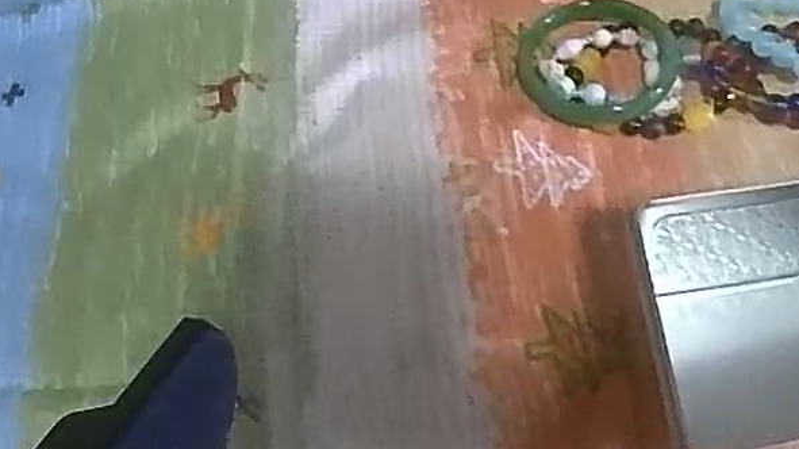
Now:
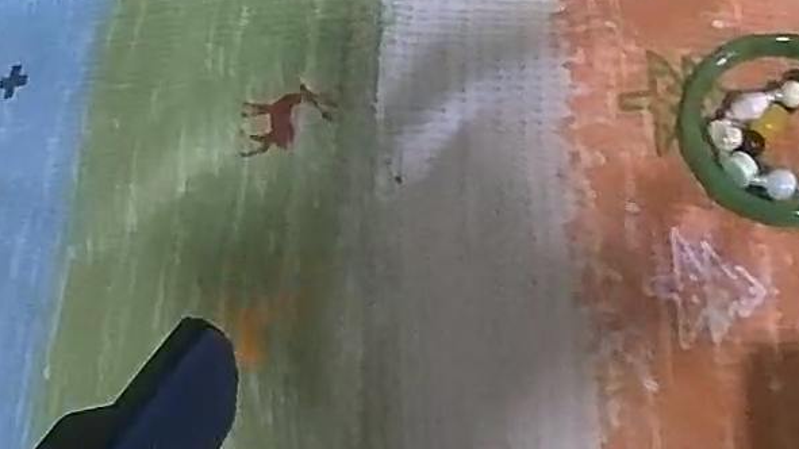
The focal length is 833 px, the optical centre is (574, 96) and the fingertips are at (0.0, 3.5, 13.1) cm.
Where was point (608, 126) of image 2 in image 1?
[465, 73]
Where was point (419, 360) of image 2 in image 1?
[334, 236]
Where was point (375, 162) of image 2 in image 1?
[296, 114]
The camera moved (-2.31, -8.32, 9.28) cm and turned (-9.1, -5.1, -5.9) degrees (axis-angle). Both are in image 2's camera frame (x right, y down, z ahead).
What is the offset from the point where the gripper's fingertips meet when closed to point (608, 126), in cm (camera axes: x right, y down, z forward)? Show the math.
In image 1: (465, 73)
Lens distortion: small
Without the rotation = (465, 73) rotated by (9.1, 5.1, 5.9) degrees = (548, -68)
Disparity in y = -68 − 126 = -194 px
Pixels from centre = -68 − 96 = -164 px
Depth = (focal length × move down − pixels from centre × move ahead) ÷ disparity = (833 × (-8.32) − (-164) × 9.28) ÷ (-194) = (-6930.56 − (-1521.92)) ÷ (-194) = -5408.64 ÷ (-194) = 27.9 cm
Right of the camera = (x − centre x) × depth ÷ focal length = (608 − 574) × 27.9 ÷ 833 = 1.1 cm
Down from the camera = (y − centre y) × depth ÷ focal length = (126 − 96) × 27.9 ÷ 833 = 1.0 cm
From the fingertips = (right, down, depth) − fingertips = (1.1, 1.0, 27.9) − (0.0, 3.5, 13.1) = (1.1, -2.5, 14.8) cm
Between the fingers? no
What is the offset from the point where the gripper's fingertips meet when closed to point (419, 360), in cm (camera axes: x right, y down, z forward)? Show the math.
In image 1: (334, 236)
Lens distortion: small
Without the rotation = (334, 236) rotated by (9.1, 5.1, 5.9) degrees = (409, 80)
Disparity in y = 80 − 360 = -280 px
Pixels from centre = 80 − 96 = -16 px
Depth = (focal length × move down − pixels from centre × move ahead) ÷ disparity = (833 × (-8.32) − (-16) × 9.28) ÷ (-280) = (-6930.56 − (-148.48)) ÷ (-280) = -6782.08 ÷ (-280) = 24.2 cm
Right of the camera ≈ -4.7 cm
Down from the camera ≈ 8.0 cm
From the fingertips = (right, down, depth) − fingertips = (-4.7, 8.0, 24.2) − (0.0, 3.5, 13.1) = (-4.7, 4.5, 11.1) cm
Between the fingers? no
